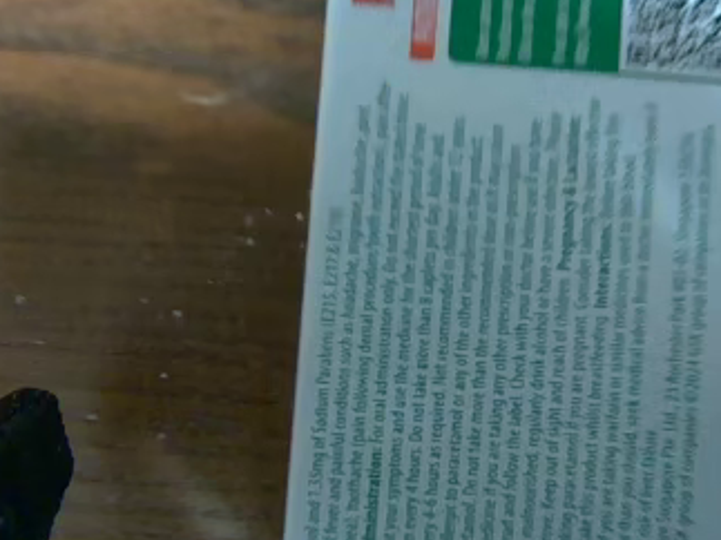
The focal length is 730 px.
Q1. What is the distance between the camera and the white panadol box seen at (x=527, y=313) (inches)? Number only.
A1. 3.2

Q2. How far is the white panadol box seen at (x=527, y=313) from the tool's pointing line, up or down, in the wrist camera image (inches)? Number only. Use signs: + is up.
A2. 0.9

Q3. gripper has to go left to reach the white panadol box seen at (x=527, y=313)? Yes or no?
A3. No.

